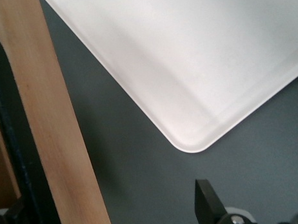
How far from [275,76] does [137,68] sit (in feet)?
0.598

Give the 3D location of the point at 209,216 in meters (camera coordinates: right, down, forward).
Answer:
(0.026, 0.045, 0.110)

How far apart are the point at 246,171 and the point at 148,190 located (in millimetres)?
147

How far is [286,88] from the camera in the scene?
31.8cm

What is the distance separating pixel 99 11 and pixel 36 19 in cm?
17.7

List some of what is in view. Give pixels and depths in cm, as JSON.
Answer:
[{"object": "black handle", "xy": [3, 110], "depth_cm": 10.7}]

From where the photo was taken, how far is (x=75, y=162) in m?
0.194

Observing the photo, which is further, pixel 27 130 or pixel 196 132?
pixel 196 132

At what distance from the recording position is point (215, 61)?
333 millimetres

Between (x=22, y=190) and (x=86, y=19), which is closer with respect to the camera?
(x=22, y=190)

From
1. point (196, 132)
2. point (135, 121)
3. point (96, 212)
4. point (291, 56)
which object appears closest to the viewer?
point (96, 212)

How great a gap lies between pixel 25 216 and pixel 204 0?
1.032 feet

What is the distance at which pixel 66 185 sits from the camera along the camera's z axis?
17.6cm

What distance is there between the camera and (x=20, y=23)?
18.3 centimetres

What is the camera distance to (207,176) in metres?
0.365

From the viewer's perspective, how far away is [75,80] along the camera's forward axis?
1.298 ft

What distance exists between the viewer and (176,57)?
34.6 centimetres

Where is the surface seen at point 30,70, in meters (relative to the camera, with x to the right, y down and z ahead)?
(-0.087, -0.030, 0.177)
